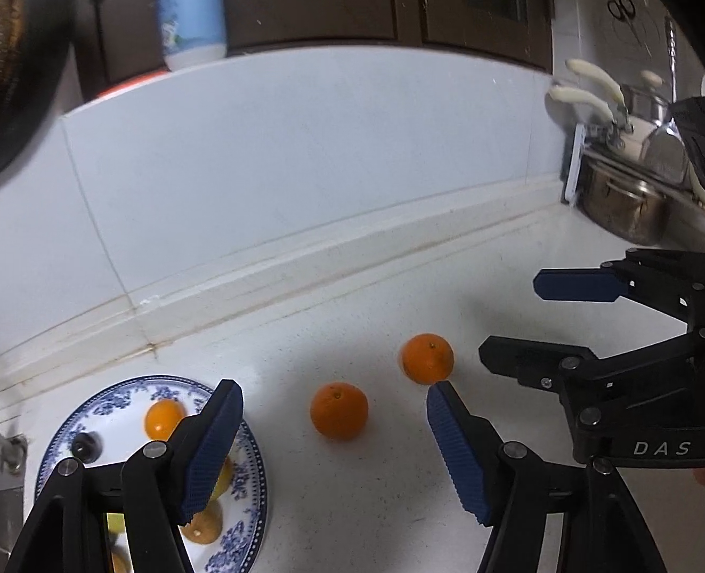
Question: Does the camera see pixel (76,170) at a greater distance than pixel (145,297)? Write 1 for yes and 0 for no.
Answer: 0

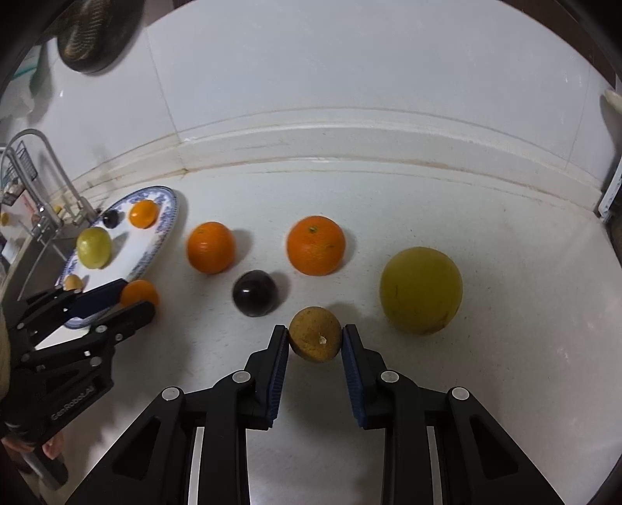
Question: Does the camera see pixel (347,285) at a greater distance than pixel (204,198)? Write 1 for yes and 0 for no.
Answer: 0

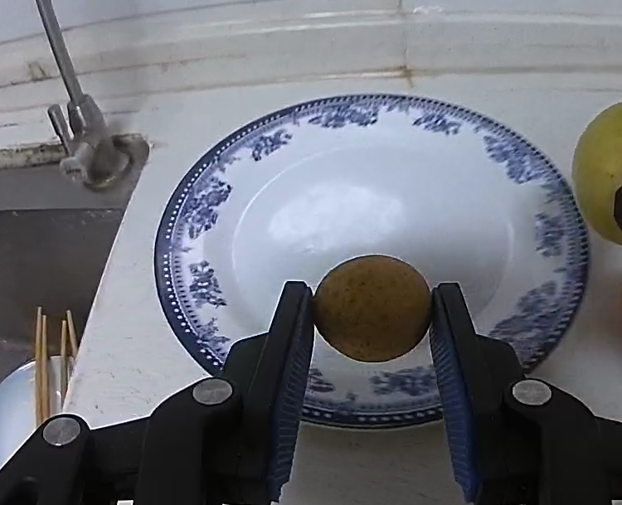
Question: Does the camera see pixel (16,148) at a greater distance than pixel (483,241)? Write 1 for yes and 0 for no.
Answer: 1

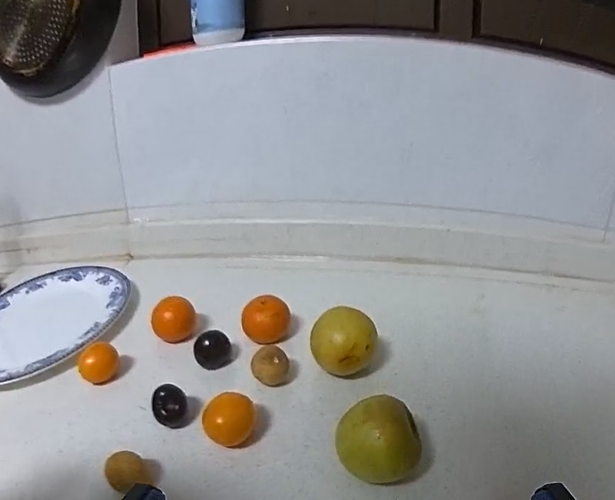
Question: Does the camera see pixel (90,328) at a greater distance than pixel (542,476)? Write 1 for yes and 0 for no.
Answer: 1

